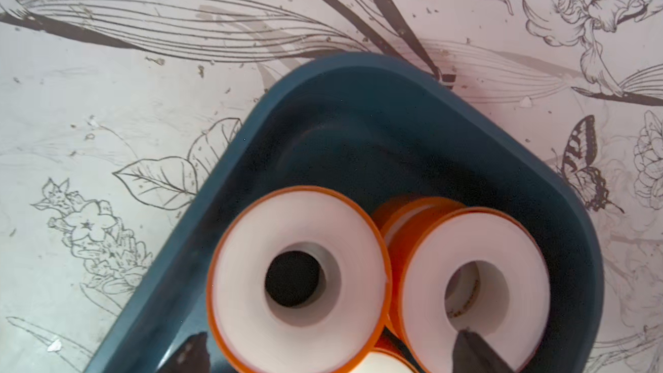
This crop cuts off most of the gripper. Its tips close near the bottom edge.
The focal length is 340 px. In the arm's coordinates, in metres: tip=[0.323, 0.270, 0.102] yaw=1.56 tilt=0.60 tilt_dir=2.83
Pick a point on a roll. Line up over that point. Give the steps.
Roll: at (292, 348)
Where the gripper would land: (311, 301)
Error right in the picture ≈ -0.009 m
Error up in the picture ≈ -0.013 m
Picture right, in the arm's axes = (cos(yaw), sin(yaw)) = (cos(1.56), sin(1.56)) = (0.011, 1.000)
Picture up, in the arm's axes = (-sin(yaw), cos(yaw)) = (-1.000, 0.011)
Move = error right · picture right + error up · picture up = -0.009 · (0.011, 1.000) + (-0.013) · (-1.000, 0.011) = (0.013, -0.009) m
Target = tip + move = (0.323, 0.270) + (0.013, -0.009) = (0.336, 0.261) m
Length of the move = √(0.013² + (-0.009)²) = 0.016 m
Lined up already (within 0.02 m)? 0.016 < 0.02, so yes
